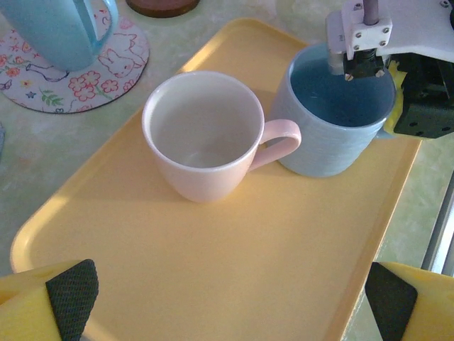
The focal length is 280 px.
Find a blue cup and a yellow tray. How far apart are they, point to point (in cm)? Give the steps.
Blue cup: at (333, 117), depth ~ 28.8 cm
Yellow tray: at (249, 270), depth ~ 24.4 cm
Difference across the image ~ 16.8 cm
Depth difference = 28.8 - 24.4 = 4.4 cm
Total distance = sqrt(difference across the image**2 + depth difference**2) = sqrt(16.8**2 + 4.4**2) = 17.4 cm
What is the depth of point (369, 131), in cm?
21.5
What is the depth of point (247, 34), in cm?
36.6
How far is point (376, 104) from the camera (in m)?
0.237
